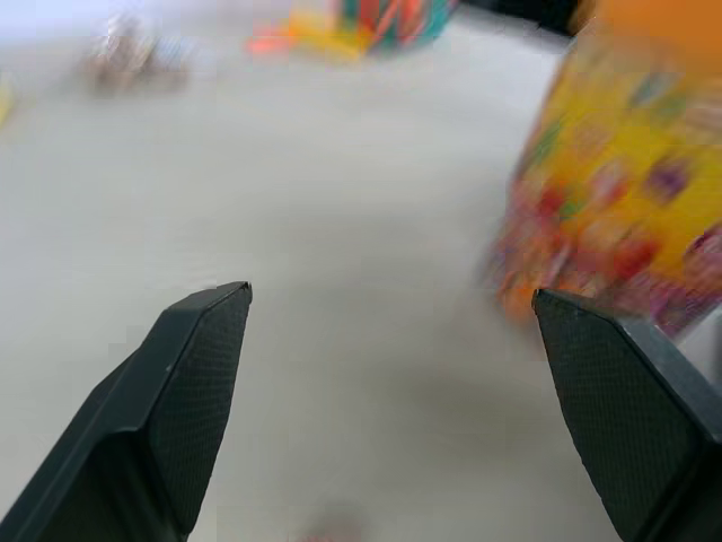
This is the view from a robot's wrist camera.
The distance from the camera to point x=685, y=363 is 6.5 centimeters.
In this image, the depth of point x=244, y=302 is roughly 9.9 centimeters.
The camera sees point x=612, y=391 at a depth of 7.2 centimeters.
